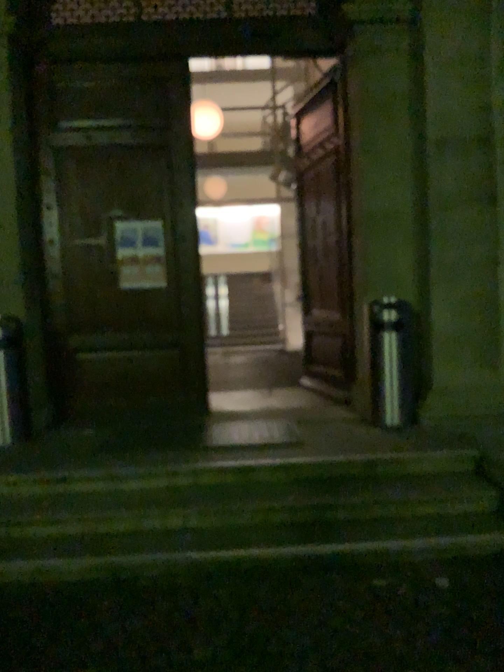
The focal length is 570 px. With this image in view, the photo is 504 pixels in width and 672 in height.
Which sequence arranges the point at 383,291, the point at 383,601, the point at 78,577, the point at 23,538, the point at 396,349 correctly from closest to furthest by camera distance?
1. the point at 383,601
2. the point at 78,577
3. the point at 23,538
4. the point at 396,349
5. the point at 383,291

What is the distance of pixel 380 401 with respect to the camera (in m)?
4.63

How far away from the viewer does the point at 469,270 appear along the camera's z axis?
4.64 metres

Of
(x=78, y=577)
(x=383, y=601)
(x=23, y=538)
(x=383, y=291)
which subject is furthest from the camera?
(x=383, y=291)

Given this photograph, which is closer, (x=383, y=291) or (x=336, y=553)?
(x=336, y=553)

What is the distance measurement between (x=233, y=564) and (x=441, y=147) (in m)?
3.53

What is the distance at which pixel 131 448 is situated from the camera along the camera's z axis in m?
4.26

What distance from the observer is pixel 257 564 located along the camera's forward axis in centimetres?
317

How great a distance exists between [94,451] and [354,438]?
6.42 ft

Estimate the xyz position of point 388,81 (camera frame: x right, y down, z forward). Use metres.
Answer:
(1.18, -2.11, 4.88)

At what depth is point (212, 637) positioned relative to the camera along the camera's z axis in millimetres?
2594

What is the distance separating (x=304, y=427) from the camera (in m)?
4.61

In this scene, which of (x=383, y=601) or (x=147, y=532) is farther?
(x=147, y=532)

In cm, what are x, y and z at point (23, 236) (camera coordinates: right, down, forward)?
(-196, -80, 491)

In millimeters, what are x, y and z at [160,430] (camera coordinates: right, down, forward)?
(-736, 826, 4625)

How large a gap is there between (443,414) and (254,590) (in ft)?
8.05

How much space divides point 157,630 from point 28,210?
3700 millimetres

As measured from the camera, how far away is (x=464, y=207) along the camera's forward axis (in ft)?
15.2

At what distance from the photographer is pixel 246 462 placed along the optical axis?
13.1 ft

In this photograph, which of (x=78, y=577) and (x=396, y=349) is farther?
(x=396, y=349)

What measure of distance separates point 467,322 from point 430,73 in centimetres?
203

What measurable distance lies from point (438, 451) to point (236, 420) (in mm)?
1658

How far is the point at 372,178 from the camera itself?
195 inches
